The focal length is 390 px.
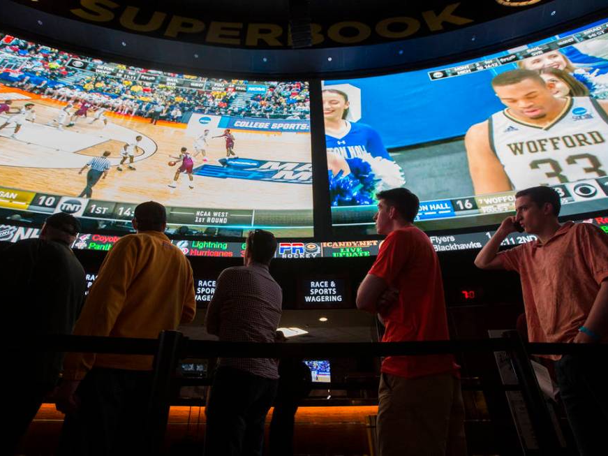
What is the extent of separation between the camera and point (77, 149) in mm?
5495

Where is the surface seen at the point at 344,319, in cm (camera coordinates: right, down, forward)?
(67, 151, 651)

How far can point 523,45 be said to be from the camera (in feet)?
23.1

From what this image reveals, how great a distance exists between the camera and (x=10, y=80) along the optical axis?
5935mm

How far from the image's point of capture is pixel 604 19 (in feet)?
21.7

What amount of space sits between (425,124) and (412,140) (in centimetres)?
40

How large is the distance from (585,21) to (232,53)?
6242 millimetres

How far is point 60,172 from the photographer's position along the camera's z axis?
16.9 feet

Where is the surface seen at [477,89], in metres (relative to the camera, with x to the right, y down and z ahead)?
(2.84, -2.27, 6.44)

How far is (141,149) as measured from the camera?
19.2ft

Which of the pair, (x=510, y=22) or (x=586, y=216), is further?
(x=510, y=22)

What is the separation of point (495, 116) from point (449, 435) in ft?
18.9

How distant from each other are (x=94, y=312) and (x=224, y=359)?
0.51 meters

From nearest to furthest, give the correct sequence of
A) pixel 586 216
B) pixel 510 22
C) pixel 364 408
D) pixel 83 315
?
1. pixel 83 315
2. pixel 364 408
3. pixel 586 216
4. pixel 510 22

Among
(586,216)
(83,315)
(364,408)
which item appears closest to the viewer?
(83,315)

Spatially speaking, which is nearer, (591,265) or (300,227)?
(591,265)

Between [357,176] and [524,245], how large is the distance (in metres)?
3.90

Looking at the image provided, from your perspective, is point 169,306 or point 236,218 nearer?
point 169,306

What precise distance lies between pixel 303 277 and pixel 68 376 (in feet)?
11.6

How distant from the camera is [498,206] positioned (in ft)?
16.5

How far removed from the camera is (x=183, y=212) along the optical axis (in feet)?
17.0

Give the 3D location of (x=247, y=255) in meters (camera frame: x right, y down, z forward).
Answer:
(-0.28, 0.14, 1.91)

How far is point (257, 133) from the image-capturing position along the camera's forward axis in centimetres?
640
